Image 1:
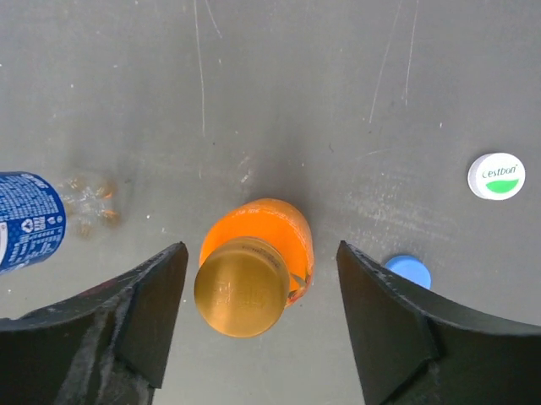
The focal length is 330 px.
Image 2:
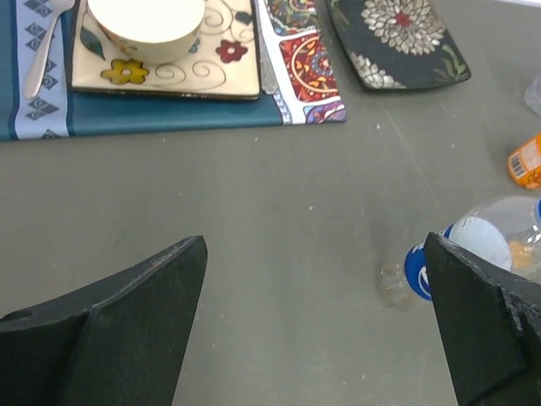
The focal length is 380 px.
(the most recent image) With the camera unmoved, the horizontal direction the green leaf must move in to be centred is right.
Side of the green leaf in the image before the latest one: right.
